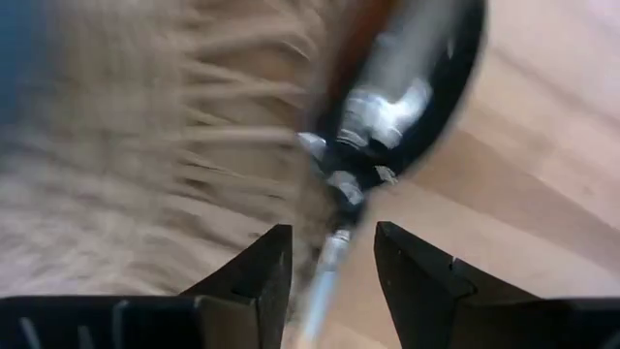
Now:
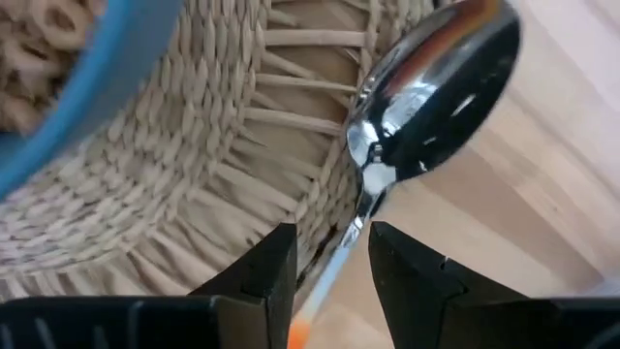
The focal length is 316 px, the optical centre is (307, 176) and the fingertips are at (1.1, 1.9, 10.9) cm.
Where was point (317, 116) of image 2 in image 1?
[267, 124]
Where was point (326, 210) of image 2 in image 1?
[304, 230]
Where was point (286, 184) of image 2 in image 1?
[251, 208]
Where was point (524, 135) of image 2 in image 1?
[530, 106]
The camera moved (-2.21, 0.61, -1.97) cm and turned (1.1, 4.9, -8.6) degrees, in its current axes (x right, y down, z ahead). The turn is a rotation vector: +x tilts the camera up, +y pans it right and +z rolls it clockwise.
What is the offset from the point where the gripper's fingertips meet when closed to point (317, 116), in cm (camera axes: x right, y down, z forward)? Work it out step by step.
Match in image 1: (267, 124)
Lens distortion: small
With the camera's turn undone = (267, 124) rotated by (-1.1, -4.9, 8.6) degrees = (247, 122)
Disparity in x = 247 - 317 = -70 px
Pixels from centre = 247 - 307 = -60 px
Depth = (focal length × move right - pixels from centre × move ahead) / disparity = (316 × (-2.21) - (-60) × (-1.97)) / (-70) = (-698.36 - 118.2) / (-70) = -816.56 / (-70) = 11.7 cm
Right of the camera = (x - centre x) × depth / focal length = (317 - 307) × 11.7 / 316 = 0.4 cm
Down from the camera = (y - centre y) × depth / focal length = (116 - 176) × 11.7 / 316 = -2.2 cm
From the fingertips = (right, down, depth) - fingertips = (0.4, -2.2, 11.7) - (1.1, 1.9, 10.9) = (-0.7, -4.1, 0.8) cm
Would the fingertips close on that exact spot? no
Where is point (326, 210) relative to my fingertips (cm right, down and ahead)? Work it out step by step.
Match in image 1: (304, 230)
Lens distortion: small
With the camera's turn undone = (304, 230) rotated by (-1.1, -4.9, 8.6) degrees = (268, 233)
Disparity in x = 268 - 326 = -58 px
Pixels from centre = 268 - 307 = -39 px
Depth = (focal length × move right - pixels from centre × move ahead) / disparity = (316 × (-2.21) - (-39) × (-1.97)) / (-58) = (-698.36 - 76.83) / (-58) = -775.19 / (-58) = 13.4 cm
Right of the camera = (x - centre x) × depth / focal length = (326 - 307) × 13.4 / 316 = 0.8 cm
Down from the camera = (y - centre y) × depth / focal length = (210 - 176) × 13.4 / 316 = 1.4 cm
From the fingertips = (right, down, depth) - fingertips = (0.8, 1.4, 13.4) - (1.1, 1.9, 10.9) = (-0.3, -0.5, 2.5) cm
Would the fingertips close on that exact spot? no
